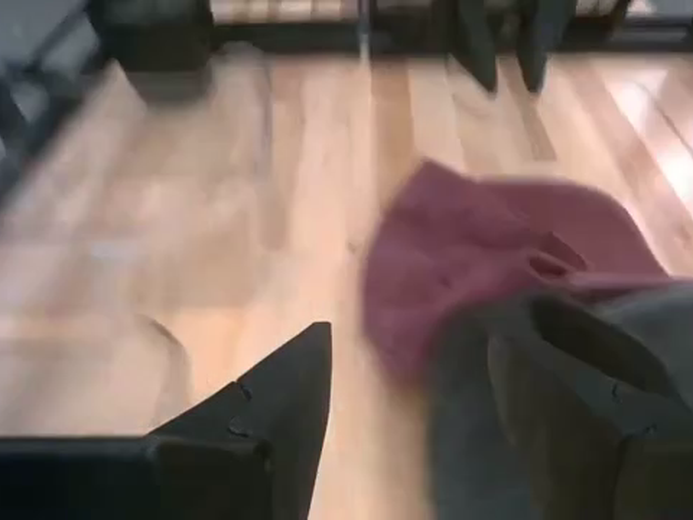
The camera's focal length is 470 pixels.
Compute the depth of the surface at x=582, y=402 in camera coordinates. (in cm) ~6.6 cm.
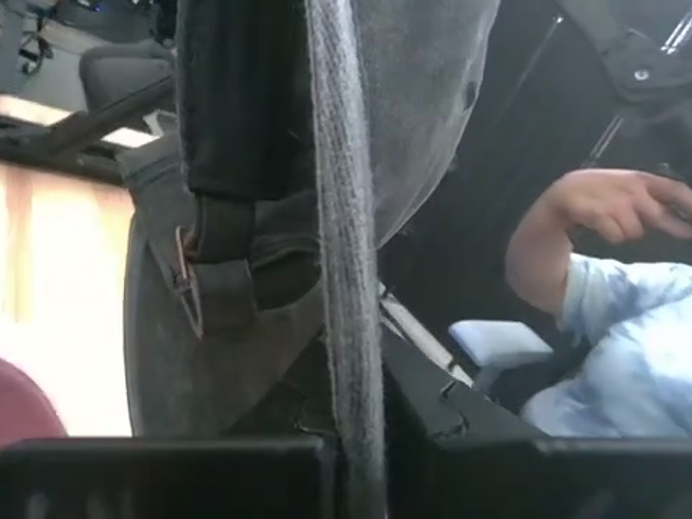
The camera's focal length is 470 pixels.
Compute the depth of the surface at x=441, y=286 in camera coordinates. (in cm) ~235.0 cm.
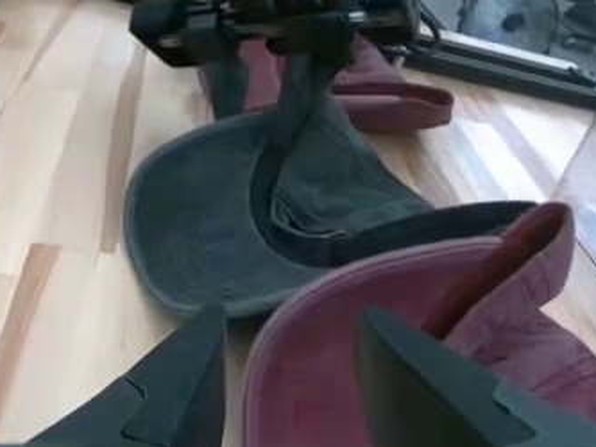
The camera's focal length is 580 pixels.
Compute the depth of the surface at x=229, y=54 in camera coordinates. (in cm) ~36.9 cm.
